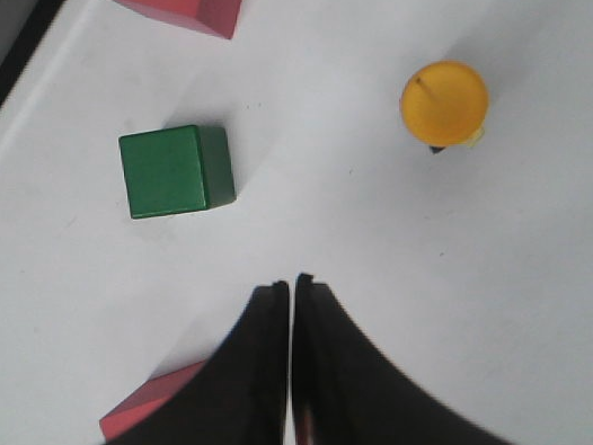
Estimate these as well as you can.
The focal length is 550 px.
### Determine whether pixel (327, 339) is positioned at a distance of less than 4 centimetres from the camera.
no

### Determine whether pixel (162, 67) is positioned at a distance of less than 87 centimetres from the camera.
yes

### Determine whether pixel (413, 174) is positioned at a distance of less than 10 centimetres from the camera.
no

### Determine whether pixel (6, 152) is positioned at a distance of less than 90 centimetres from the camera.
yes

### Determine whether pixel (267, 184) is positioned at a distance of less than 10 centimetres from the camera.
no

